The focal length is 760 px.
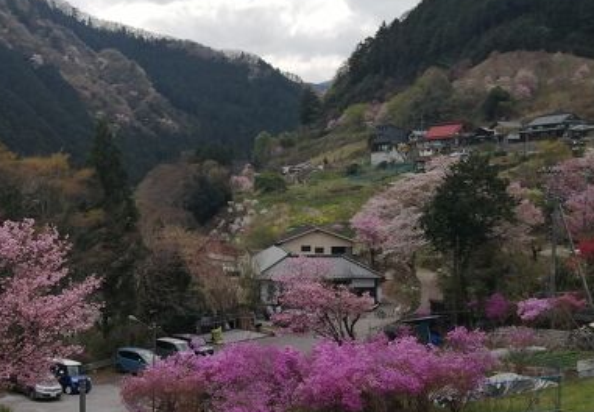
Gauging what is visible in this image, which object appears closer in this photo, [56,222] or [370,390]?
[370,390]

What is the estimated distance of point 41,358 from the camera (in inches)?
599

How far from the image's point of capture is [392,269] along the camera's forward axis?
1886 inches

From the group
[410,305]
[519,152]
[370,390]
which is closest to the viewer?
[370,390]

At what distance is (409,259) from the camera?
1662 inches

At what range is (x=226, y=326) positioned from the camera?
1516 inches

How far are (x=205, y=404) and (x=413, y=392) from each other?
539cm

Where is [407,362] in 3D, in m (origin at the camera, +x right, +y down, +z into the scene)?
(2.79, 3.96, 19.30)

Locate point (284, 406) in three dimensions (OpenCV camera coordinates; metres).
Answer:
(-0.31, 4.97, 18.71)

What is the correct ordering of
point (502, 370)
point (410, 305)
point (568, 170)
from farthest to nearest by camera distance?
point (568, 170) > point (410, 305) > point (502, 370)

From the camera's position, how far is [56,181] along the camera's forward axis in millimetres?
36594

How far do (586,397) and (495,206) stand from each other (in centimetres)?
1224

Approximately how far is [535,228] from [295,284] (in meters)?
19.7

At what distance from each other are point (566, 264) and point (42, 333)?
2719cm

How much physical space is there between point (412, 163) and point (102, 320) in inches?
1756

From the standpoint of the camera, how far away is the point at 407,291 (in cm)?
4006

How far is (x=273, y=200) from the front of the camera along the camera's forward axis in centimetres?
6849

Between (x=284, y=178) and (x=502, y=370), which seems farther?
(x=284, y=178)

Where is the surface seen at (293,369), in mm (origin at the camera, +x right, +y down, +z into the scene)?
(-83, 4263, 19788)

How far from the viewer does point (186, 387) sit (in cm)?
1899

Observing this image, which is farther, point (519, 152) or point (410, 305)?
point (519, 152)

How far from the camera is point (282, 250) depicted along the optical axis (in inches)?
1948

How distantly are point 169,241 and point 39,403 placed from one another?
13.9 metres
